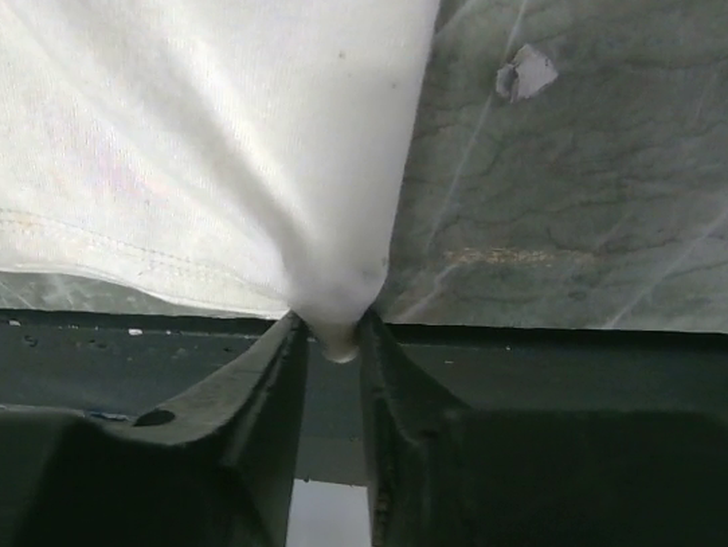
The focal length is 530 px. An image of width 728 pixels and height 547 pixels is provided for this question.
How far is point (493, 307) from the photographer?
13.6 centimetres

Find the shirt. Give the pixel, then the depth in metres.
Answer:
(180, 100), 0.098 metres

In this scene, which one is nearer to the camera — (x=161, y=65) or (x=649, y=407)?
(x=161, y=65)

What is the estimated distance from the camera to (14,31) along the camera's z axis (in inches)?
3.69

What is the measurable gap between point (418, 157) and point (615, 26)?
0.131 feet

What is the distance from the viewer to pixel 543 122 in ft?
0.307

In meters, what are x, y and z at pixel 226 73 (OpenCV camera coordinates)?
(-0.024, -0.036, 0.092)

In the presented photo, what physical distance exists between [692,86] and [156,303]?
147 millimetres

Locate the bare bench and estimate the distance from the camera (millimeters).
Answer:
(583, 180), 102 millimeters

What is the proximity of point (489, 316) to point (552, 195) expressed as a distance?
0.043 m

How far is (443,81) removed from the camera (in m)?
0.091

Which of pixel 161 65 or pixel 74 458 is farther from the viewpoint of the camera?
pixel 161 65

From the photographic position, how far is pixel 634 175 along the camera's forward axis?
0.324 ft

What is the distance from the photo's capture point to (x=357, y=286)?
5.07 inches

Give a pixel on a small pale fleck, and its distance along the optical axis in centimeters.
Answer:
[525,70], 8.7 centimeters

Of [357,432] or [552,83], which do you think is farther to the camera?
[357,432]

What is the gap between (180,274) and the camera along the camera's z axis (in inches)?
5.53

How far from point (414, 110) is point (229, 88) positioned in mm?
34

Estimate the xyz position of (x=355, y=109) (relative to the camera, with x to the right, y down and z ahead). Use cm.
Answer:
(-0.2, -2.9, 9.2)

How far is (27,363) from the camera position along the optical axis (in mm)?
213
